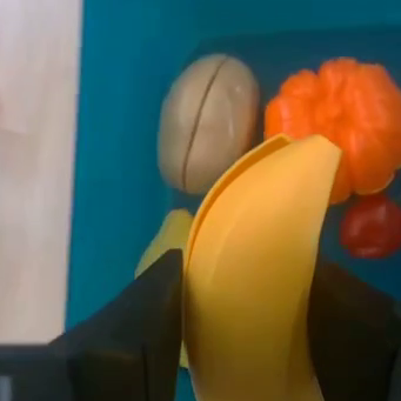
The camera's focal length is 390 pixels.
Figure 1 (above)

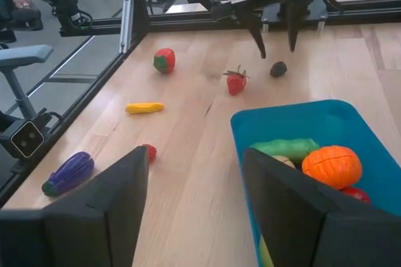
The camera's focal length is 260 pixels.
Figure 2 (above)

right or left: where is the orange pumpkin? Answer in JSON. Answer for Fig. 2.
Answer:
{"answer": "right"}
